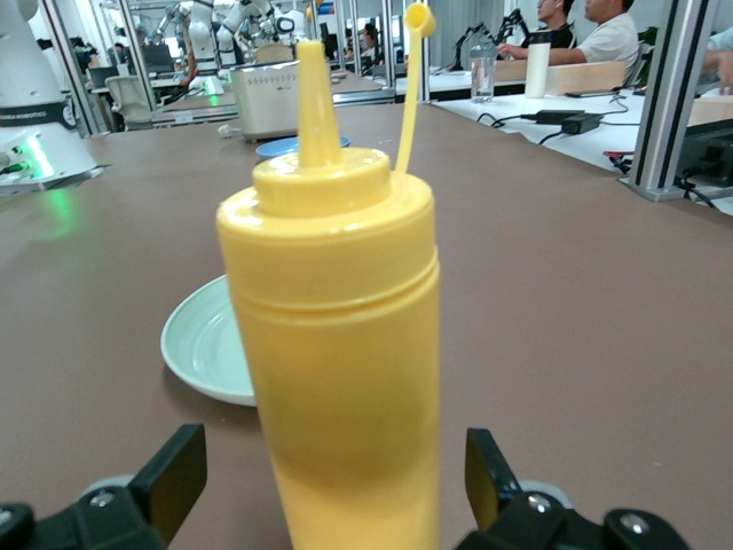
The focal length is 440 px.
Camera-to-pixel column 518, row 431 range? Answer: Approximately 251 mm.
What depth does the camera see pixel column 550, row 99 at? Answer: Approximately 1462 mm.
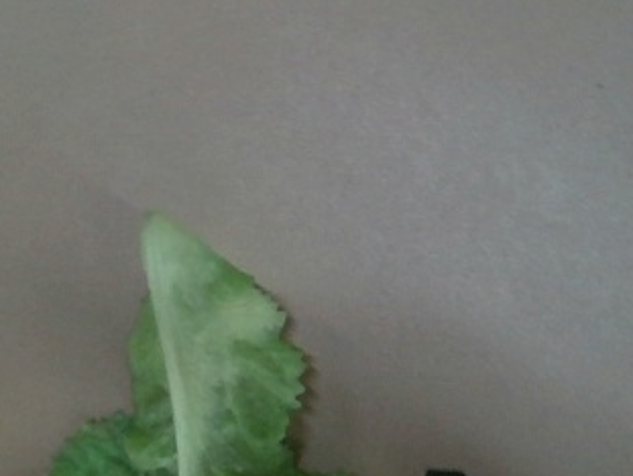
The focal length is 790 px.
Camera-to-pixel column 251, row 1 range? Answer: Approximately 263 mm.
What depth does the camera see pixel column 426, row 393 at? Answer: Approximately 245 mm.
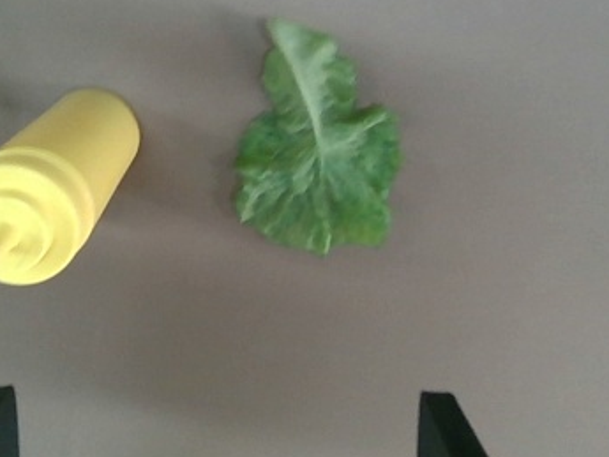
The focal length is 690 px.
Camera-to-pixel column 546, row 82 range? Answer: Approximately 467 mm.
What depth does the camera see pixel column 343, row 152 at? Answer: Approximately 467 mm.
